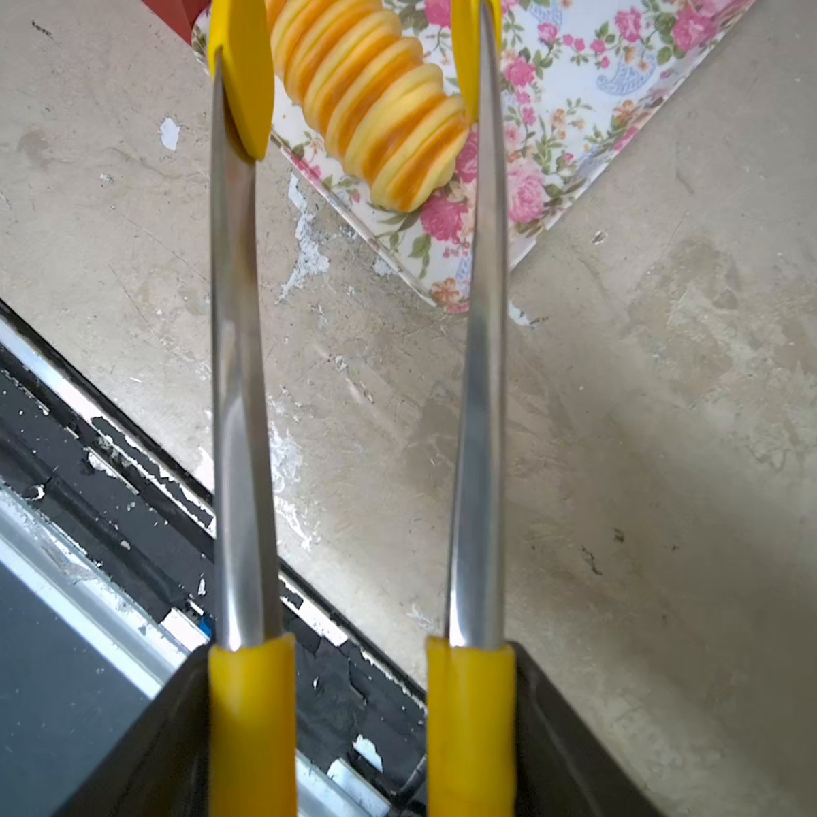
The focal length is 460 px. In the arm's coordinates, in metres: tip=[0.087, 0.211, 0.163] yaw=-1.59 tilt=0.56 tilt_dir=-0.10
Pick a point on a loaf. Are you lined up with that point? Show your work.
Loaf: pixel (361, 98)
Spot straight below the gripper: (340, 534)
Error right in the image ≈ 0.007 m
Error up in the image ≈ 0.202 m
Image right, in the arm's axes = (cos(yaw), sin(yaw)) = (cos(-1.59), sin(-1.59)) = (-0.019, -1.000)
Image up, in the arm's axes = (-sin(yaw), cos(yaw)) = (1.000, -0.019)
Move = error right · image right + error up · image up = 0.007 · (-0.019, -1.000) + 0.202 · (1.000, -0.019) = (0.202, -0.011) m
Target = tip + move = (0.087, 0.211) + (0.202, -0.011) = (0.289, 0.200) m
Distance to move = √(0.202² + (-0.011)²) = 0.202 m
Lined up (within 0.02 m)? 0.202 ≥ 0.02, so no
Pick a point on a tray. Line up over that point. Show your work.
Tray: pixel (589, 105)
Spot straight below the gripper: (340, 534)
Error right in the image ≈ 0.145 m
Error up in the image ≈ 0.235 m
Image right, in the arm's axes = (cos(yaw), sin(yaw)) = (cos(-1.59), sin(-1.59)) = (-0.019, -1.000)
Image up, in the arm's axes = (-sin(yaw), cos(yaw)) = (1.000, -0.019)
Move = error right · image right + error up · image up = 0.145 · (-0.019, -1.000) + 0.235 · (1.000, -0.019) = (0.232, -0.149) m
Target = tip + move = (0.087, 0.211) + (0.232, -0.149) = (0.319, 0.062) m
Distance to move = √(0.232² + (-0.149)²) = 0.276 m
Already lined up (within 0.02 m)? 0.276 ≥ 0.02, so no
